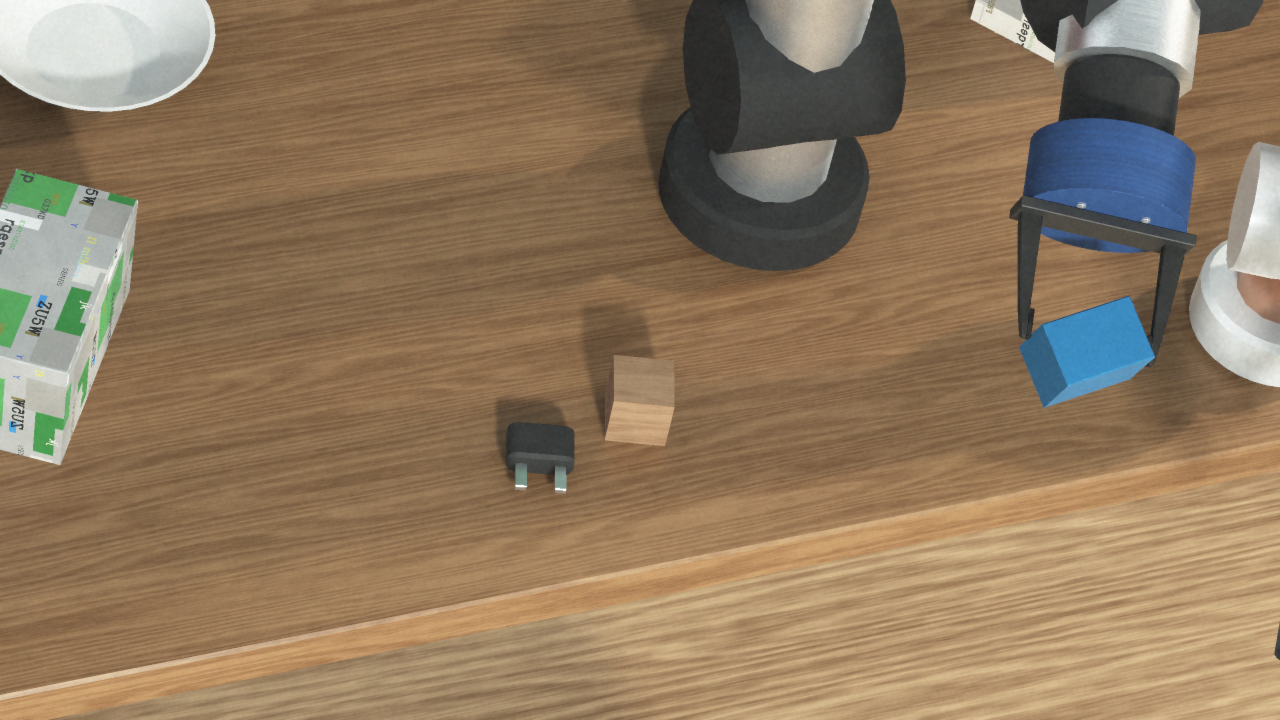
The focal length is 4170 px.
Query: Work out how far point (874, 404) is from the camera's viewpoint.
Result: About 2.39 metres.
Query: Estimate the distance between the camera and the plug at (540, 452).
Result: The depth is 2.31 metres.
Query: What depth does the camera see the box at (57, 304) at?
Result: That's 2.24 metres.
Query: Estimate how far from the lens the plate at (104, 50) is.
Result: I'd estimate 2.48 metres.
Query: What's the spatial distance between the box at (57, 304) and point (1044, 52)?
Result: Close to 0.69 metres.
